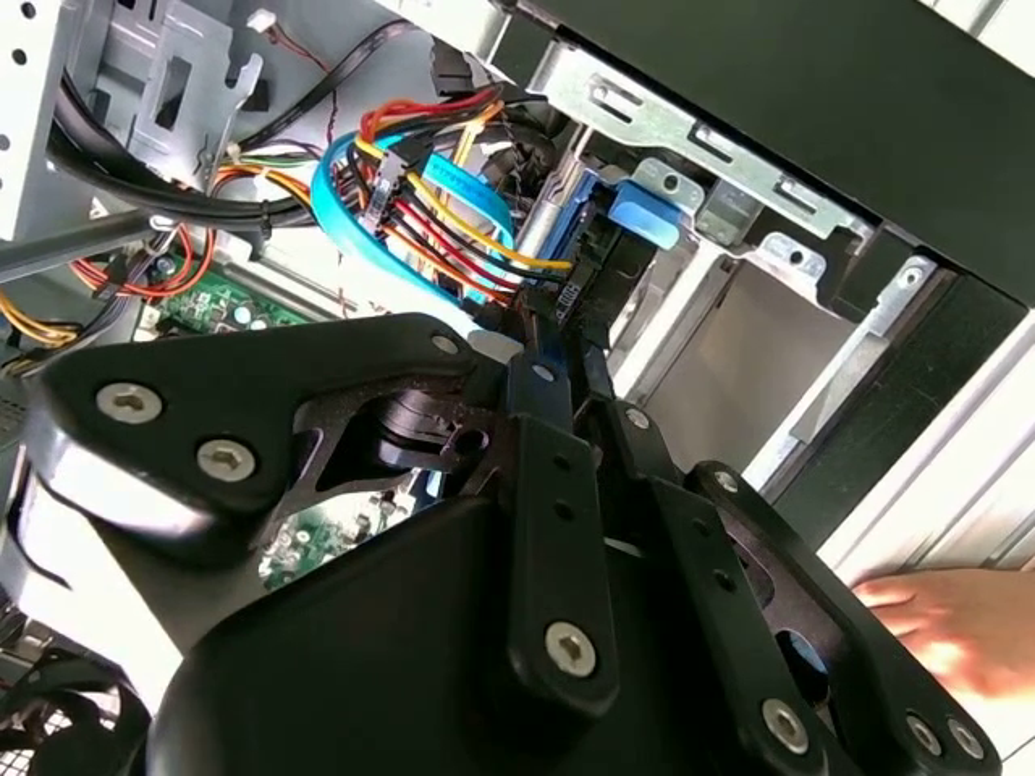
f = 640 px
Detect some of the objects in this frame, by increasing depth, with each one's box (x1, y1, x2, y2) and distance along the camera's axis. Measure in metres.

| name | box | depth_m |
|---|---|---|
| silver metal bracket | [529, 42, 872, 239] | 0.134 |
| blue plastic latch | [608, 181, 681, 251] | 0.149 |
| silver metal bracket | [744, 255, 936, 490] | 0.154 |
| black cable | [55, 71, 139, 178] | 0.181 |
| black cable | [49, 128, 299, 231] | 0.232 |
| silver metal bracket | [129, 0, 262, 189] | 0.244 |
| black cable | [238, 19, 419, 150] | 0.278 |
| green circuit board | [157, 270, 307, 333] | 0.317 |
| black computer fan | [0, 648, 150, 776] | 0.326 |
| green circuit board | [265, 509, 354, 590] | 0.370 |

